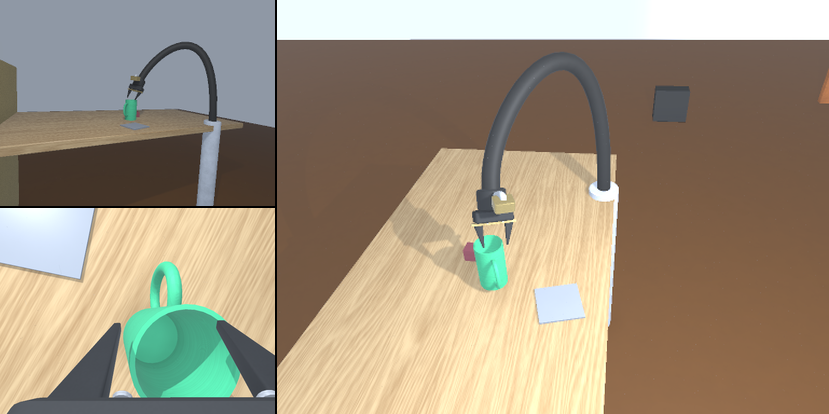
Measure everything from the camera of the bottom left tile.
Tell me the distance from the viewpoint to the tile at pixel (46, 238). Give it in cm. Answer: Approximately 20.6 cm
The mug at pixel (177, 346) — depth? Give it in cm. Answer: Approximately 21.6 cm
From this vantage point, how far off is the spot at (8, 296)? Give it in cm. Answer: Approximately 20.6 cm
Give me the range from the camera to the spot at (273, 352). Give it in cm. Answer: Approximately 24.0 cm
